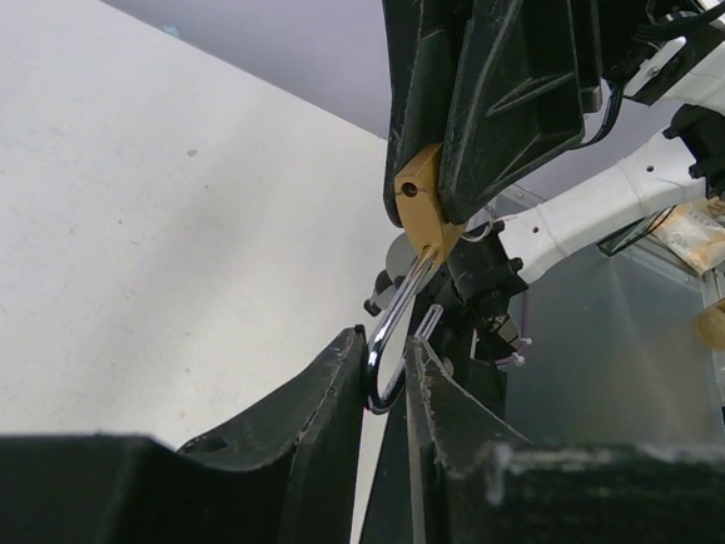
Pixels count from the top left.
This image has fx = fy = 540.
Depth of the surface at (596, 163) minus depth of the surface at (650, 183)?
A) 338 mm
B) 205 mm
A) 338 mm
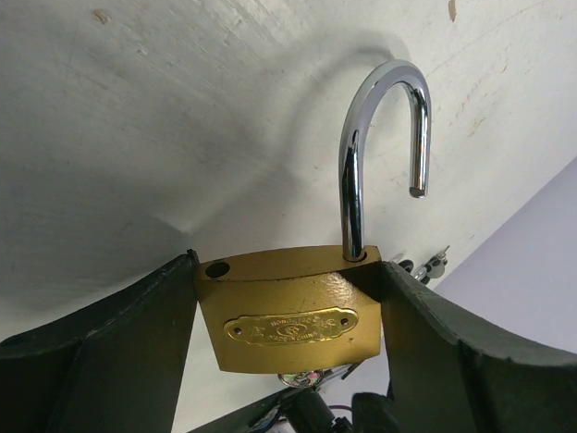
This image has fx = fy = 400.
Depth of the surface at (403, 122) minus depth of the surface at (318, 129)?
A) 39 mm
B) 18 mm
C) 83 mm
A) 39 mm
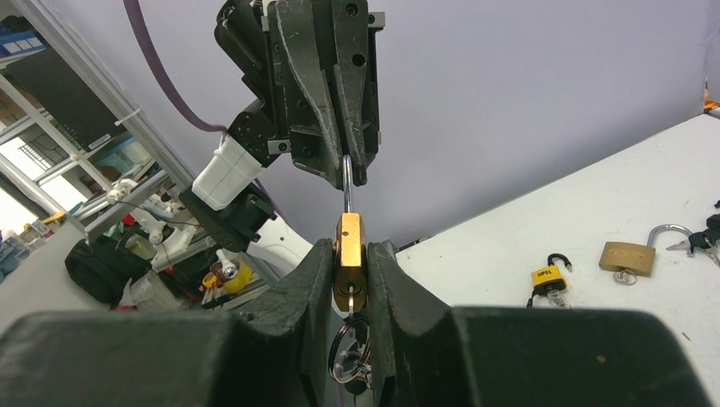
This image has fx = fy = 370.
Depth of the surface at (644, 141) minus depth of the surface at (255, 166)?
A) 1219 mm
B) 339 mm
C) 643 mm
B) 339 mm
